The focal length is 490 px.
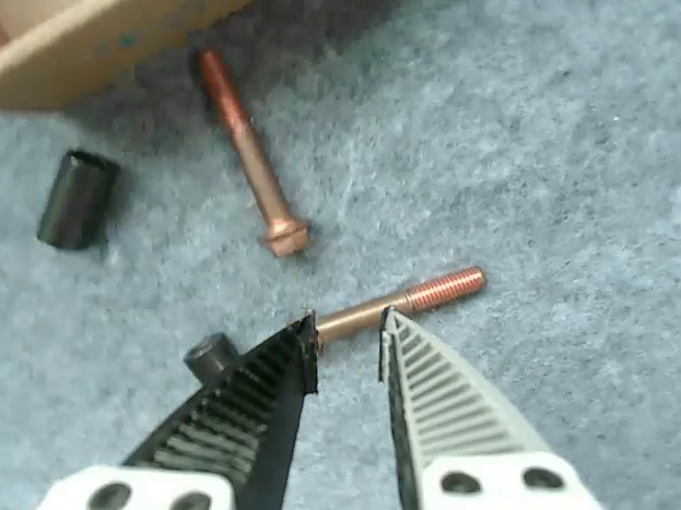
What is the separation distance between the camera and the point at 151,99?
0.175m

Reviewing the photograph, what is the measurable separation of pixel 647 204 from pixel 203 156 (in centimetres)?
15.9

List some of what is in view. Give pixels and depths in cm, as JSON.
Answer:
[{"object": "bolt", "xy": [421, 293], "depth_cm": 18.1}, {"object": "loose sleeve", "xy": [77, 199], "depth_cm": 17.0}]

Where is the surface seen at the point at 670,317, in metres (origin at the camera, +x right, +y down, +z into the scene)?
(0.124, 0.023, 0.184)

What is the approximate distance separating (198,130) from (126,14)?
5.2 centimetres

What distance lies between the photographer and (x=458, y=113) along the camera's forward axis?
0.170m

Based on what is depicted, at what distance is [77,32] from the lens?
124 millimetres

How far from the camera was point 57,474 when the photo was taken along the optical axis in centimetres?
21.3

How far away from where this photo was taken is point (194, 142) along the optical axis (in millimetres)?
177

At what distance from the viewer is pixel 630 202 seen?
6.87 inches

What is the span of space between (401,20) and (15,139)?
0.472 ft

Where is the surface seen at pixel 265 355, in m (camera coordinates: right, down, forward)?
(-0.017, 0.023, 0.113)

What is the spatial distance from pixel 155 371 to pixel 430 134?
14.1 centimetres

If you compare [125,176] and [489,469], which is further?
[125,176]

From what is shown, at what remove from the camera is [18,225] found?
0.188 meters

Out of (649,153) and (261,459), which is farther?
(649,153)

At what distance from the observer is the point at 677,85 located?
0.164 m

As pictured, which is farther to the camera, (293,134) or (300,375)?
(293,134)
